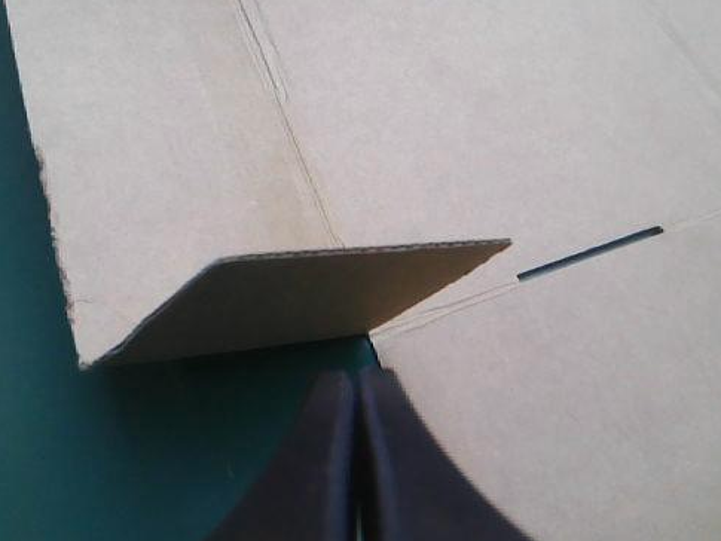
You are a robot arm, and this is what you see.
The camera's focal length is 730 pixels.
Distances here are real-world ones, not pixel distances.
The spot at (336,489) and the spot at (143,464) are 18 cm apart.
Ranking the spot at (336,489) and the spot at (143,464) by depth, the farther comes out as the spot at (143,464).
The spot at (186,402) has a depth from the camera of 25 cm.
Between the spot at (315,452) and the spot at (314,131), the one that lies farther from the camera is the spot at (314,131).
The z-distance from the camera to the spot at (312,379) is 26 cm.
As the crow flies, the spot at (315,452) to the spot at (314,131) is 23 cm.
